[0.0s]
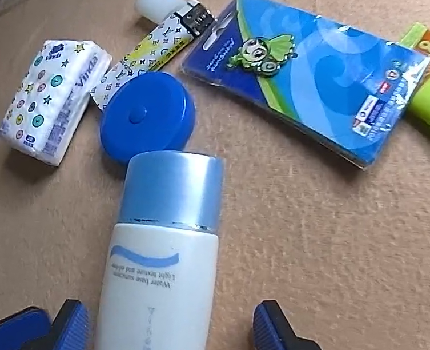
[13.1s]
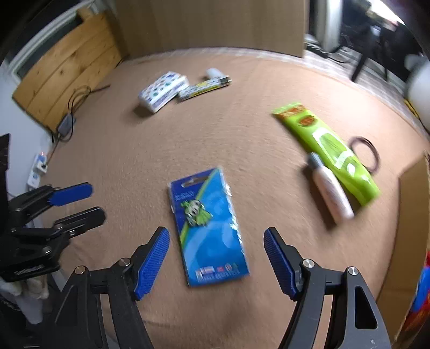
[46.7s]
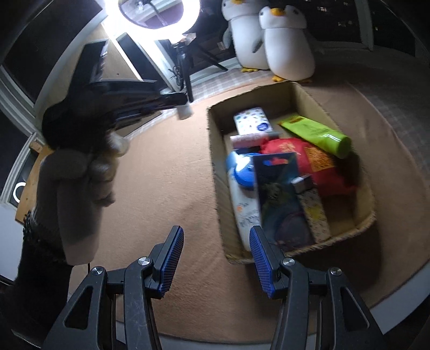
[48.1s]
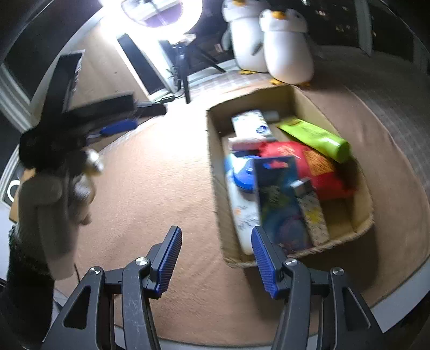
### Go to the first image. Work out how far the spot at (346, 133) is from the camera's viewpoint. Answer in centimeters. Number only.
13.2

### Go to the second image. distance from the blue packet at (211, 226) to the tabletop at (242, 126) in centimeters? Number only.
12.5

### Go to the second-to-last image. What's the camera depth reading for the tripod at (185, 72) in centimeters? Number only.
41.7

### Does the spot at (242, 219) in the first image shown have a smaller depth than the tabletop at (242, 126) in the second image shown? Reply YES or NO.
YES

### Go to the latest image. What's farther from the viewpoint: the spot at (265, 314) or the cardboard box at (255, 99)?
cardboard box at (255, 99)

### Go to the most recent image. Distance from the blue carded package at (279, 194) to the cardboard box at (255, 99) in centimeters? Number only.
19.9

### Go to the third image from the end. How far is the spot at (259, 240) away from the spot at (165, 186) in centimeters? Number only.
11.9

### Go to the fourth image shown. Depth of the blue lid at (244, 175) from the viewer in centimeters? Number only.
20.7

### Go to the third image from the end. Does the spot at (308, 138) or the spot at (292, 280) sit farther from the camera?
spot at (308, 138)

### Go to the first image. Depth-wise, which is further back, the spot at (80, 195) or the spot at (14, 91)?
spot at (14, 91)

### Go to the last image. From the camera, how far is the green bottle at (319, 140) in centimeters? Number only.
17.4

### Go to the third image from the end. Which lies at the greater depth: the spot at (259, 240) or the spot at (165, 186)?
spot at (165, 186)

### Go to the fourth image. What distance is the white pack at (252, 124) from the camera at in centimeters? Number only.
26.5

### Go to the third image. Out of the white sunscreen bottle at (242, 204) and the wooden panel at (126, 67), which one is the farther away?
wooden panel

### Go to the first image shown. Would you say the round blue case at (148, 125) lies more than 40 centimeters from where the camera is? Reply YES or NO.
NO

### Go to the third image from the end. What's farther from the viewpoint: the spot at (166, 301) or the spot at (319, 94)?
spot at (319, 94)

